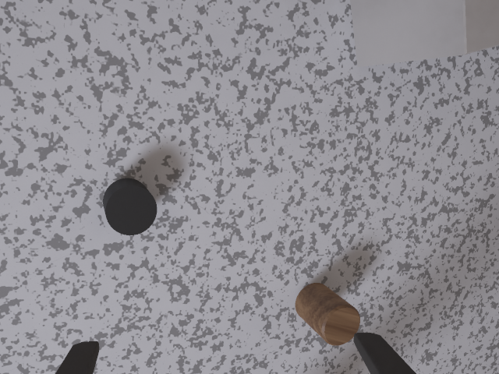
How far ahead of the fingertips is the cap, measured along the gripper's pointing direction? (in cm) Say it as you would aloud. Thirteen centimetres.
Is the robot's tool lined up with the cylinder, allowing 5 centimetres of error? No.
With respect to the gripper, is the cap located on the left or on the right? Left.
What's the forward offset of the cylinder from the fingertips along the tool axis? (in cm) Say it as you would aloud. Fourteen centimetres.
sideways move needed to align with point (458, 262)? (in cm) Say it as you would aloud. Twenty-five centimetres to the right.
